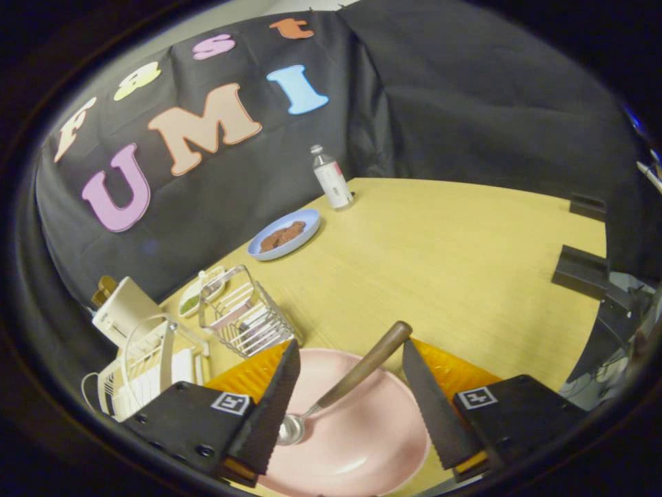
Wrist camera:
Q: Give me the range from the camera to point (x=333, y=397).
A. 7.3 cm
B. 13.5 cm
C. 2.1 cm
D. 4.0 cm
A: B.
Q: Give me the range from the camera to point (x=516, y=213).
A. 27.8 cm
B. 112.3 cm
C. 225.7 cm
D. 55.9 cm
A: A.
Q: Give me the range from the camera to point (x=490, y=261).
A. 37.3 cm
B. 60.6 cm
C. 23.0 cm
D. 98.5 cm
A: C.
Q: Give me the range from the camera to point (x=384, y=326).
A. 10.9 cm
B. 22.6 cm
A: B.
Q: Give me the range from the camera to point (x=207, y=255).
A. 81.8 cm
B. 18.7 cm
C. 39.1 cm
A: A.
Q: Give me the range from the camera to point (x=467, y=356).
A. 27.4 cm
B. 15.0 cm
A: B.
